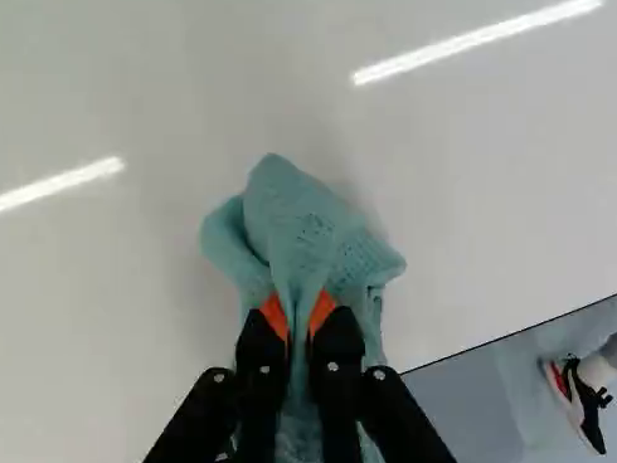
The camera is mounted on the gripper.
pixel [335, 83] camera range (centimeters):
29.2
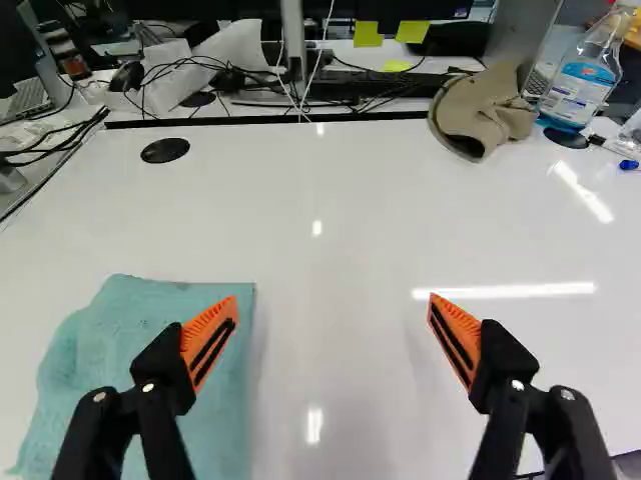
pixel [282, 447] camera range (centimeters):
18.9
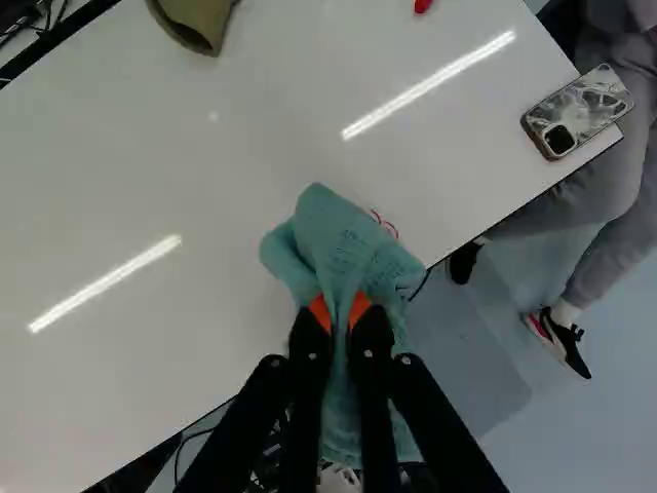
pixel [439, 161] camera range (centimeters):
33.7
